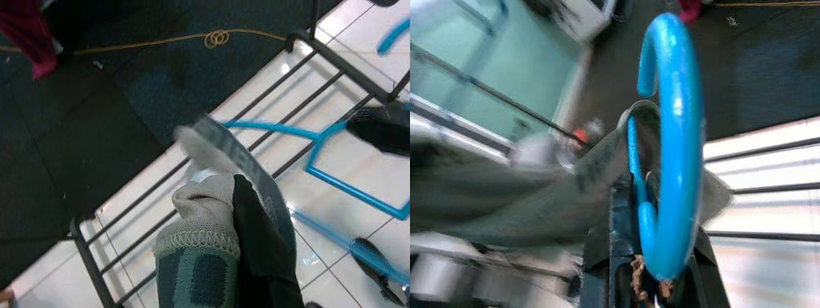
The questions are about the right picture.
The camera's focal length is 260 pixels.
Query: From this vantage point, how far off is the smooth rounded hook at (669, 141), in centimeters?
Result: about 4.7 centimeters
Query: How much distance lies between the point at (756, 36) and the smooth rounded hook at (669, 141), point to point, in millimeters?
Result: about 1079 millimeters
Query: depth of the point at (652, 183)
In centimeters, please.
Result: about 8.6 centimeters
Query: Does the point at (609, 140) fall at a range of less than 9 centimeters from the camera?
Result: no
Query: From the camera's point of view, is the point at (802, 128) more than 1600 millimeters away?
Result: no
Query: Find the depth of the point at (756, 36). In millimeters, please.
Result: about 915 millimeters
